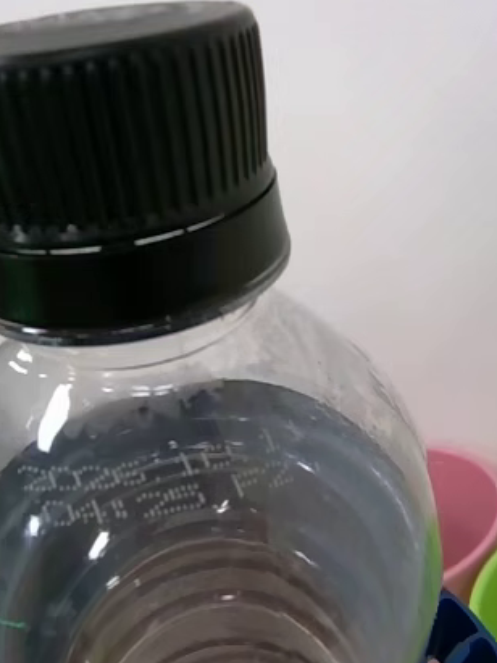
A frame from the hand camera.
### The spot at pixel (473, 97) and the spot at pixel (457, 510): which is further from the camera?
the spot at pixel (457, 510)

### How far into the scene is the spot at pixel (451, 276), counting from the camera? No need to be exact.
about 0.39 m

### Tell me the distance from the camera to the spot at pixel (483, 208). No need to be exact.
about 0.36 m

